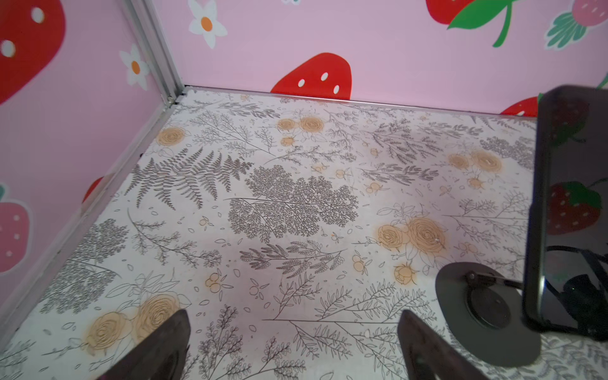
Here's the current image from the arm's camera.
Compared with the fingertips, the round-based stand located at (x=482, y=312) sits off to the side by 16 cm right.
For the fingertips to be even with the round-based stand located at (x=482, y=312), the arm must advance 6 cm.
